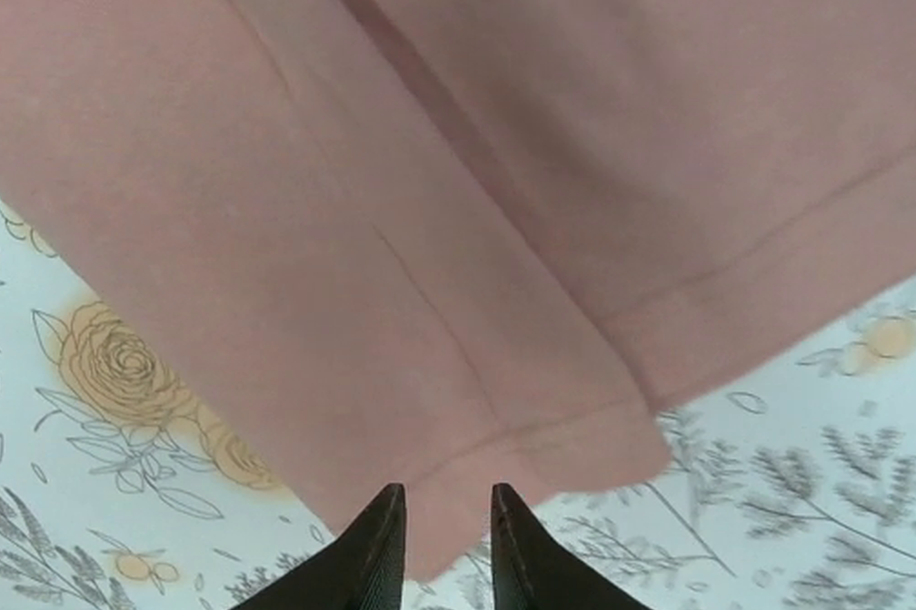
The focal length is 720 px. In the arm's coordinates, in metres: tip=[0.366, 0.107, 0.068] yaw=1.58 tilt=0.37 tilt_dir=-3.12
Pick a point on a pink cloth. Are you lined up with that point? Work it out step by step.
Pink cloth: at (442, 218)
Spot straight below the gripper: (450, 386)
Error right in the image ≈ -0.002 m
Error up in the image ≈ 0.045 m
Image right, in the arm's axes = (cos(yaw), sin(yaw)) = (cos(1.58), sin(1.58)) = (-0.009, 1.000)
Image up, in the arm's axes = (-sin(yaw), cos(yaw)) = (-1.000, -0.009)
Move = error right · image right + error up · image up = -0.002 · (-0.009, 1.000) + 0.045 · (-1.000, -0.009) = (-0.045, -0.002) m
New position = tip + move = (0.366, 0.107) + (-0.045, -0.002) = (0.321, 0.105) m
Length of the move = √((-0.045)² + (-0.002)²) = 0.045 m
Lined up (within 0.02 m)? 0.045 ≥ 0.02, so no
